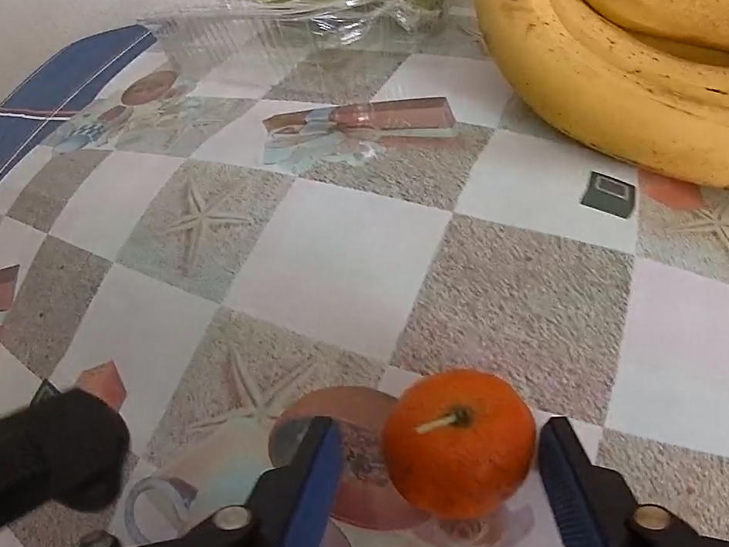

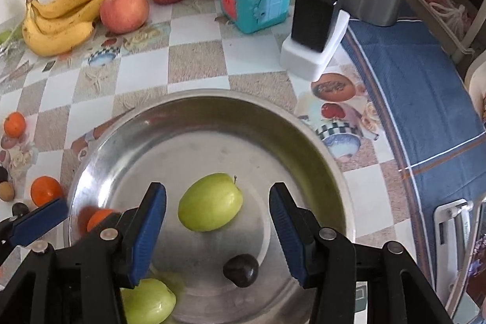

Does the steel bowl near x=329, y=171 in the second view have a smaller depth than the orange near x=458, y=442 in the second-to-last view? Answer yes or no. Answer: No
